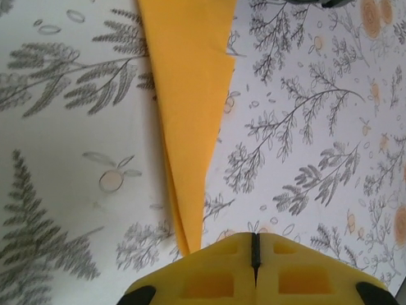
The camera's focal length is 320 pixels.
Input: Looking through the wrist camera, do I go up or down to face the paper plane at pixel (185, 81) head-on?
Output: Up.
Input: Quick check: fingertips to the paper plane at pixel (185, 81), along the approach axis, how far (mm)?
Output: 62 mm.
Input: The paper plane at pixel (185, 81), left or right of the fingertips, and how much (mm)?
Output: 29 mm to the left.
